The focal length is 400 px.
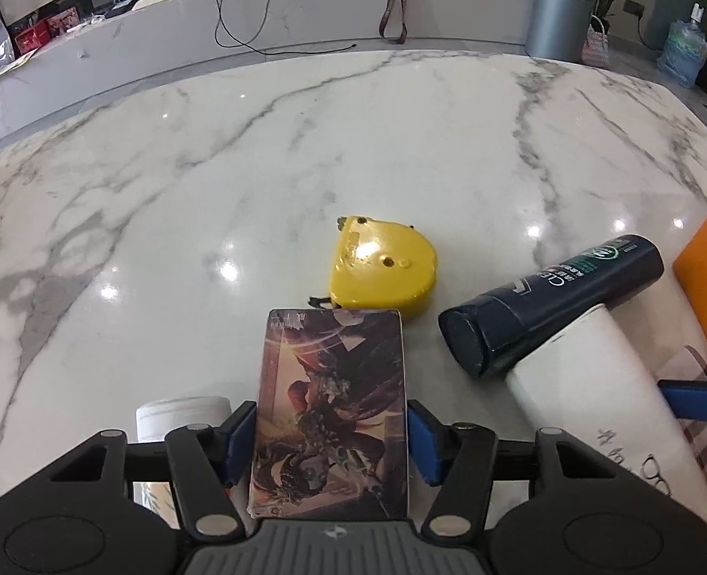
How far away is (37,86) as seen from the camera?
108.2cm

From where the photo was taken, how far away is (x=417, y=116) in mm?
289

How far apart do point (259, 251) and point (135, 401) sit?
0.103 m

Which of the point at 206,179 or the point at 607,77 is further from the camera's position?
the point at 607,77

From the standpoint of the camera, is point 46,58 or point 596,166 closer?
point 596,166

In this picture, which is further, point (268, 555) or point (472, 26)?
point (472, 26)

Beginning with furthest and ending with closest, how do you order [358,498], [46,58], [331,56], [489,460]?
[46,58] > [331,56] > [358,498] > [489,460]

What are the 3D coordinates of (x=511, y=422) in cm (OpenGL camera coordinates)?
(7.0, -5.8, -15.7)

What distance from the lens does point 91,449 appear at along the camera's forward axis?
2.80 inches

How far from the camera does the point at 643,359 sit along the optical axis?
17.2 cm

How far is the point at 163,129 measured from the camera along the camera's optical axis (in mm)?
293

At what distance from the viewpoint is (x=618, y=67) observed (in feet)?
4.641

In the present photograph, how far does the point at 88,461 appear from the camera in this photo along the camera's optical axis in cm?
6.8

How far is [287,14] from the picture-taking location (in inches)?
46.72

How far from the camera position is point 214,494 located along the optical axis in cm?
6.3

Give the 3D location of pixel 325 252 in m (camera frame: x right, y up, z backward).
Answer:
(-0.015, 0.019, -0.211)

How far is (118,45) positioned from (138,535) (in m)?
1.654

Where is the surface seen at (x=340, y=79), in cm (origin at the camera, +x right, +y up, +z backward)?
(-1.0, 18.9, -32.7)

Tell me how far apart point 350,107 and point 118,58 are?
142.8 cm

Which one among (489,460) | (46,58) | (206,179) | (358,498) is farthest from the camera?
(46,58)

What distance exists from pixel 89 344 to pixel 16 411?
2.53 inches

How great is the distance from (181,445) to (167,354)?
11.0 cm

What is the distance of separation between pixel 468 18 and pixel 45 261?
5.412 feet
